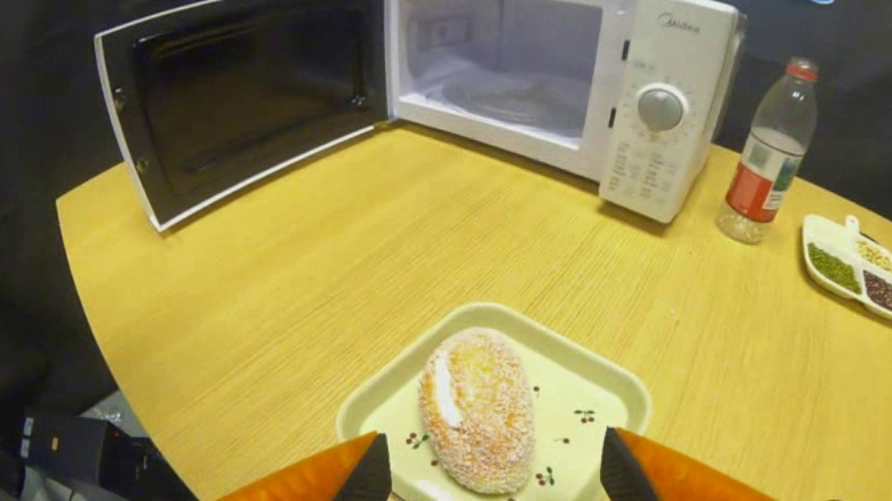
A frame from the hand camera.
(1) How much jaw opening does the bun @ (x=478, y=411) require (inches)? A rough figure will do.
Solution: 2 in.
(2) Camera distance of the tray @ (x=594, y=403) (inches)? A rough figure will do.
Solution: 10 in.
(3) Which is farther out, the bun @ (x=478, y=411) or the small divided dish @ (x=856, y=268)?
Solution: The small divided dish.
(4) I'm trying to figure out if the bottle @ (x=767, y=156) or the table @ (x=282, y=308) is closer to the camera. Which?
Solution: The table.
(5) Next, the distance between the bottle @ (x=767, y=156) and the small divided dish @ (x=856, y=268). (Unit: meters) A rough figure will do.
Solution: 0.18 m.
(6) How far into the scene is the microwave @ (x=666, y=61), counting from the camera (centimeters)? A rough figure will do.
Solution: 29 cm.
